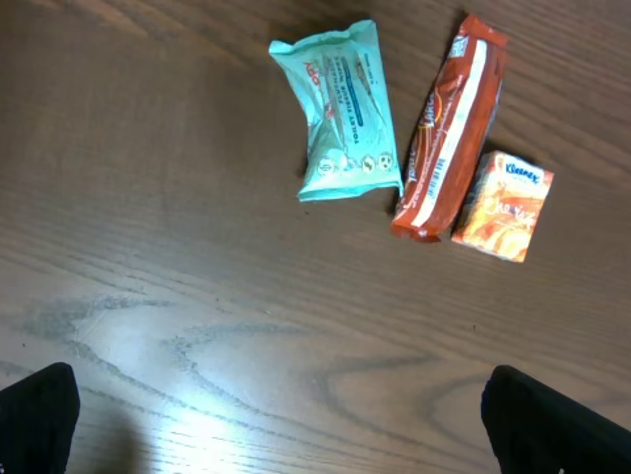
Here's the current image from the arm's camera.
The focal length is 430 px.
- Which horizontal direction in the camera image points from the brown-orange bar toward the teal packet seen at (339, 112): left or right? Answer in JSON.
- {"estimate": "left"}
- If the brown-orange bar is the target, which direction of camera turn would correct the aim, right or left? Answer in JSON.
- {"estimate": "right"}
